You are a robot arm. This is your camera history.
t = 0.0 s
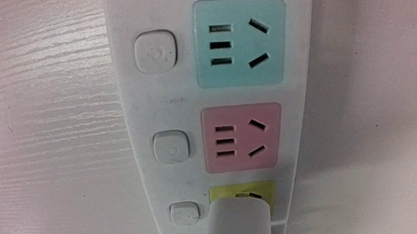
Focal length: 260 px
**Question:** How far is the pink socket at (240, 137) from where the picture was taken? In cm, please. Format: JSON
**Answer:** {"result_cm": 11.1}

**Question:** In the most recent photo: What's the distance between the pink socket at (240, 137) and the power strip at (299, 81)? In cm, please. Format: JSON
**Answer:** {"result_cm": 3.5}

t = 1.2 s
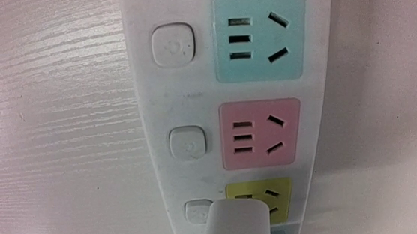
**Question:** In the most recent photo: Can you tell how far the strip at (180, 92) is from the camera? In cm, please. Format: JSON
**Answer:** {"result_cm": 9.5}

